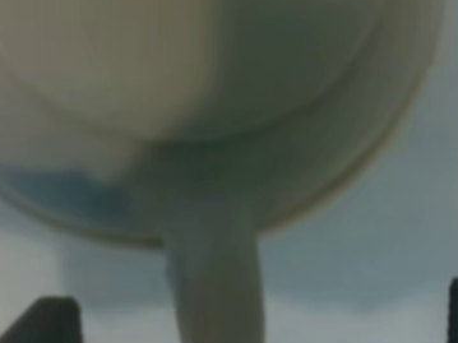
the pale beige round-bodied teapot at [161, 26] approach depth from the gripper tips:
5.3 cm
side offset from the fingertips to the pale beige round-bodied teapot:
left 1.4 cm
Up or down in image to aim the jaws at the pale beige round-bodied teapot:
up
